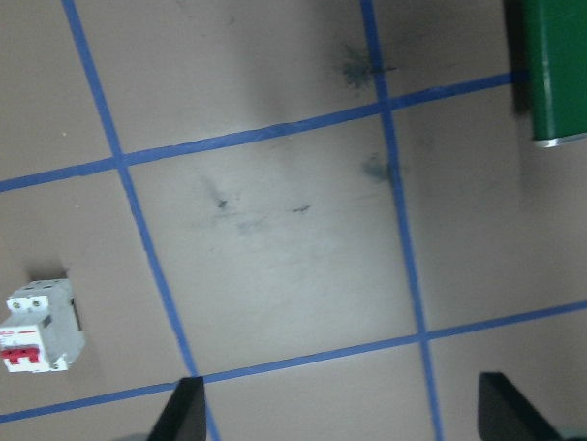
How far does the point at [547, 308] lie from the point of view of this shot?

44.9 cm

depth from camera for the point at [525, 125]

39.6 cm

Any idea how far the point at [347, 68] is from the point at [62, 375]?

41.7 cm

